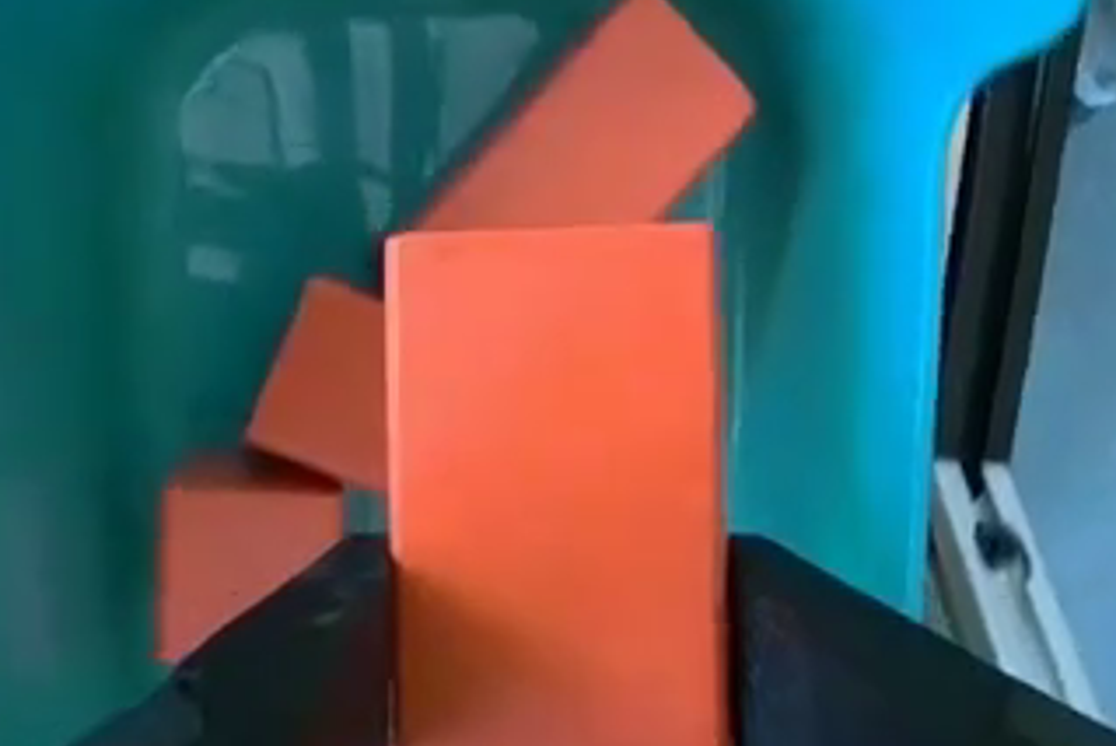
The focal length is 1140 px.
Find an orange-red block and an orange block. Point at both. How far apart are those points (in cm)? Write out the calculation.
Orange-red block: at (638, 110), depth ≈ 18.5 cm
Orange block: at (551, 327), depth ≈ 9.7 cm
Gap across the image ≈ 4.6 cm
Depth gap = 18.5 - 9.7 = 8.8 cm
Distance = √(gap across the image² + depth gap²) = √(4.6² + 8.8²) = 9.9 cm
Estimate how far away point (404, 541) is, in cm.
9.8
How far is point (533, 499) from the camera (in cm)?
9.7
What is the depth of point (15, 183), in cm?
15.3
